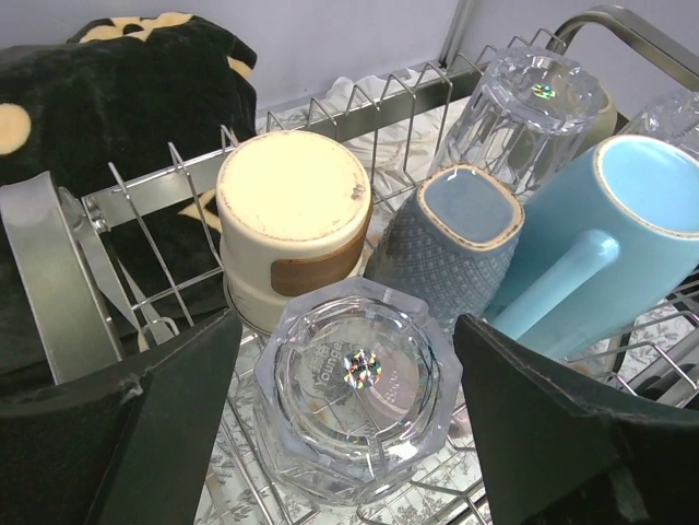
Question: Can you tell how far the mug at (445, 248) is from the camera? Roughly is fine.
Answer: ~17 cm.

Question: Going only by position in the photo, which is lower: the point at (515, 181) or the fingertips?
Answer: The fingertips.

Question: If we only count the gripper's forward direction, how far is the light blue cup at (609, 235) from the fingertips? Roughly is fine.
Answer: ~4 cm.

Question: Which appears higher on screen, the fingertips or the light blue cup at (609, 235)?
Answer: The light blue cup at (609, 235).

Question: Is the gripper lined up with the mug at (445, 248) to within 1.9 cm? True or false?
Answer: False.

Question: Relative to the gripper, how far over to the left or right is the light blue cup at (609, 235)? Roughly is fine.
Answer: Right: 11 cm.

